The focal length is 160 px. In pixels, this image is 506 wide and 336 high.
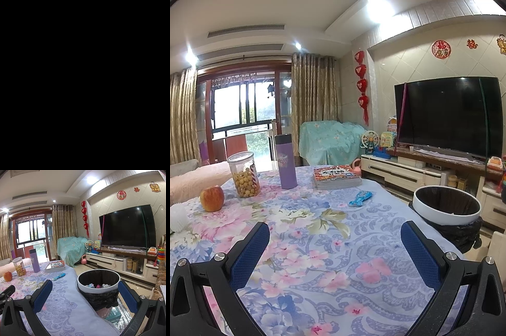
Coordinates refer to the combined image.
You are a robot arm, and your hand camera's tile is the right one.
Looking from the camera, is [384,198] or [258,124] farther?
[258,124]

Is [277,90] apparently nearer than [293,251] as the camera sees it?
No

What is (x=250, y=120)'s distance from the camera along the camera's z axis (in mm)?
2483

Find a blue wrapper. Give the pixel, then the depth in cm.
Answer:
(359,198), 44.2 cm

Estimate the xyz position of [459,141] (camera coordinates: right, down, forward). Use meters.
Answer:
(1.130, -0.264, 1.209)

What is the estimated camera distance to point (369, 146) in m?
2.236

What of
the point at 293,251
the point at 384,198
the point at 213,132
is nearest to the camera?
the point at 293,251

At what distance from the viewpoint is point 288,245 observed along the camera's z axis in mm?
274

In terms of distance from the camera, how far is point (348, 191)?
1.685 feet

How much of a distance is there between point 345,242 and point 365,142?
2046mm

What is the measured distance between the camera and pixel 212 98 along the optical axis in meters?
2.018

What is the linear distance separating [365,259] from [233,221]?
33.2cm

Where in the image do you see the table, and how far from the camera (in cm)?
[322, 232], 31.6 cm

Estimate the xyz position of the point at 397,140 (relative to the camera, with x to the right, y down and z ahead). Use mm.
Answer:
(719, -341, 1896)

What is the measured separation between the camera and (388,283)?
0.187 meters

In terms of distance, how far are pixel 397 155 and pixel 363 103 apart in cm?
124.8

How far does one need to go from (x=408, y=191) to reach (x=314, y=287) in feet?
5.346

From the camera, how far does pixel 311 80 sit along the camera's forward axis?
2.503m

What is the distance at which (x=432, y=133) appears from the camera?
145.7cm
